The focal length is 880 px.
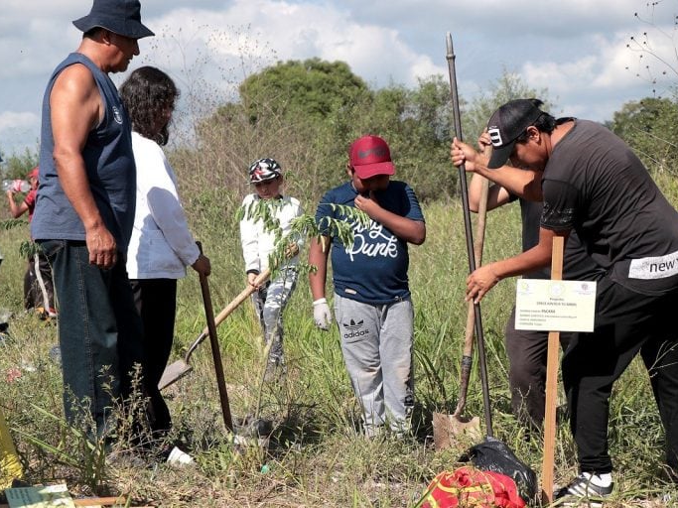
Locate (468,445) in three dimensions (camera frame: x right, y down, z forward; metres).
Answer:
(0.67, 1.00, 4.61)

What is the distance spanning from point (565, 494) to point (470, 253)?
1238 mm

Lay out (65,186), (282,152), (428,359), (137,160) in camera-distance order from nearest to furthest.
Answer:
1. (65,186)
2. (137,160)
3. (428,359)
4. (282,152)

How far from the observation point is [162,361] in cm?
462

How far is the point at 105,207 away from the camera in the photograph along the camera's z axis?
400 cm

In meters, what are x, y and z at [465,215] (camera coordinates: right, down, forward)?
(0.64, -0.19, 4.52)

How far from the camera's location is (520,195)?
4.47 m

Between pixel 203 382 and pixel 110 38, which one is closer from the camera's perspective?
pixel 110 38

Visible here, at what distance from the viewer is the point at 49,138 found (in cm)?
394

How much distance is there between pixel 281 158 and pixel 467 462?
26.9 feet

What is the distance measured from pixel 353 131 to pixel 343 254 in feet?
40.3

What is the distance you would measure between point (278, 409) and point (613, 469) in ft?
6.42

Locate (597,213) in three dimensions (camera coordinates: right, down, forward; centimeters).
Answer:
(113, -18, 388)

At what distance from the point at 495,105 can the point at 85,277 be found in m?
16.8

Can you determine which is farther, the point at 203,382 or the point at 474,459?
the point at 203,382

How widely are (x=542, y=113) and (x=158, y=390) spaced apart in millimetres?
2408

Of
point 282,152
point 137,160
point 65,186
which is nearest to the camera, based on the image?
point 65,186

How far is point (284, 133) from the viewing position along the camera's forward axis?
40.2 feet

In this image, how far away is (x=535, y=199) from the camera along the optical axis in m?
4.41

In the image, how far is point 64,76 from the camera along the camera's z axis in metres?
3.86

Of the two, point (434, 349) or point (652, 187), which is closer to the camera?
point (652, 187)

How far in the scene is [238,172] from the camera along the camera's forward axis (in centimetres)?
1117

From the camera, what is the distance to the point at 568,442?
4.69m
